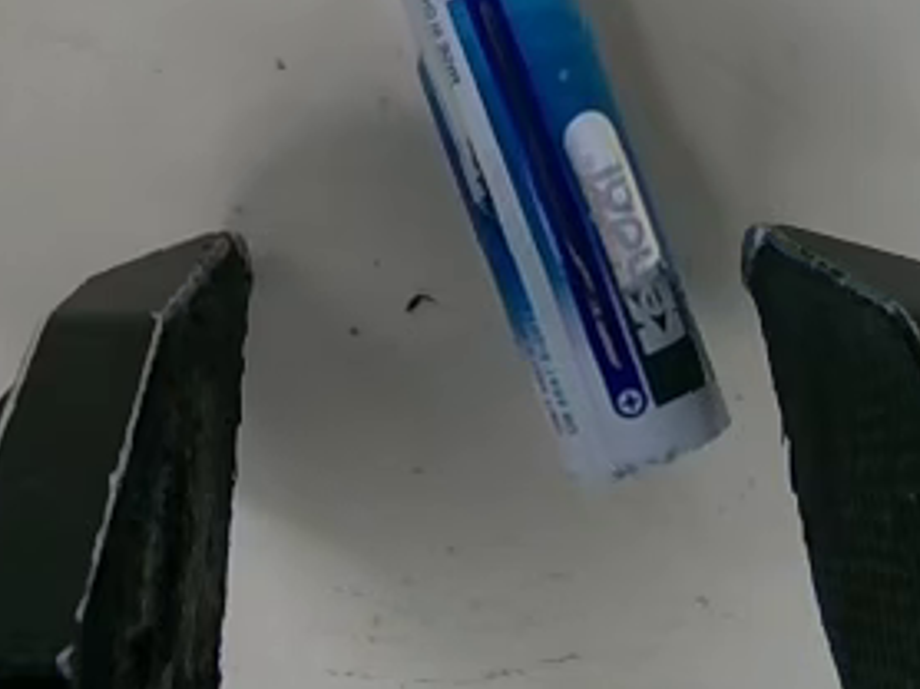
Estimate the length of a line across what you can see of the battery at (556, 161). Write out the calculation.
Actual span ≈ 1.3 cm
Opposite edges: (463, 195), (625, 137)
Span in pixels = √((625 − 463)² + (195 − 137)²) = 172 px
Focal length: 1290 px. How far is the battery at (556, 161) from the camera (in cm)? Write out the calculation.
Depth = focal length × actual span ÷ span in pixels = 1290 × 1.3 ÷ 172 = 9.8 cm
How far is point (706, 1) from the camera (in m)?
0.107
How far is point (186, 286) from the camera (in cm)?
9.2
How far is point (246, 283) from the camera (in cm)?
10.1
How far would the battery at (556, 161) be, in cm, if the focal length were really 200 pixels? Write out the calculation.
Depth = focal length × actual span ÷ span in pixels = 200 × 1.3 ÷ 172 = 1.5 cm
